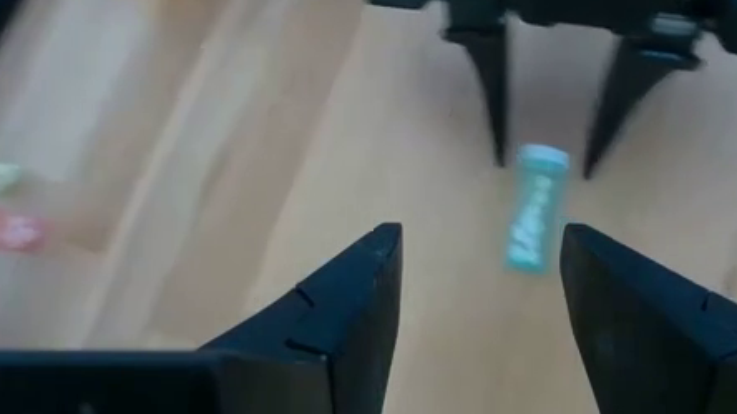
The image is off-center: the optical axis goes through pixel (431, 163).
Input: Assuming the axes x right, y down, z forward, what is the location of the pale blue-green bottle in mm relative to the camera?
Output: (60, -2, 285)
